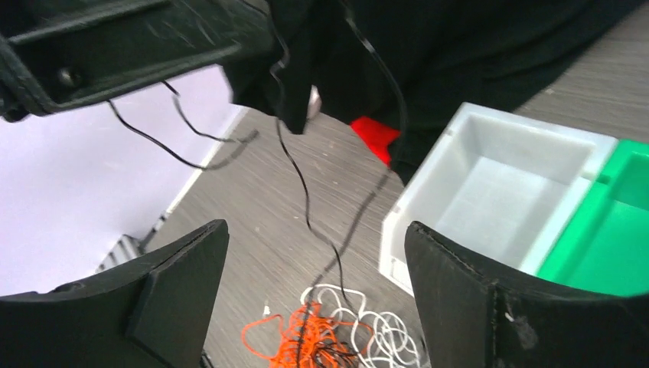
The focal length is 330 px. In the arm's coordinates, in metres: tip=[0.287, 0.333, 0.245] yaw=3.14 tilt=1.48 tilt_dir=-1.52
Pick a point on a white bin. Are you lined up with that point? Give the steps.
White bin: at (501, 183)
Going straight down, the gripper lands at: (436, 323)
Offset right in the picture ≈ 0.093 m
Offset up in the picture ≈ 0.124 m
Picture right, in the arm's axes = (cos(yaw), sin(yaw)) = (cos(3.14), sin(3.14)) = (-1.000, 0.002)
Picture up, in the arm's axes = (-sin(yaw), cos(yaw)) = (-0.002, -1.000)
Move = offset right × picture right + offset up × picture up = 0.093 × (-1.000, 0.002) + 0.124 × (-0.002, -1.000) = (-0.093, -0.124) m
Target = tip + move = (0.287, 0.333) + (-0.093, -0.124) = (0.194, 0.209) m
Distance to move = √((-0.093)² + (-0.124)²) = 0.155 m
Lined up (within 0.02 m)? 0.155 ≥ 0.02, so no
